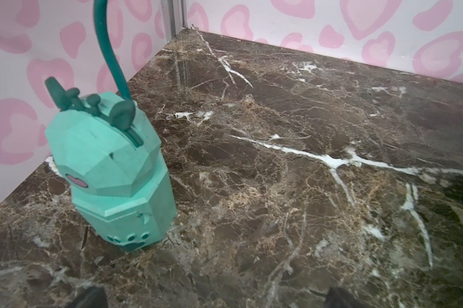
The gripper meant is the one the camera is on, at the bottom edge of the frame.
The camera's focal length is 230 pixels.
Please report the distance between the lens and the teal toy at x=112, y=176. 0.11 m.
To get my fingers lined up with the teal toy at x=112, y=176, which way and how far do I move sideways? Left by 0.05 m.
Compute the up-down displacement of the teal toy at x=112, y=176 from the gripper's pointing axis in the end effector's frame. Up by 0.03 m.
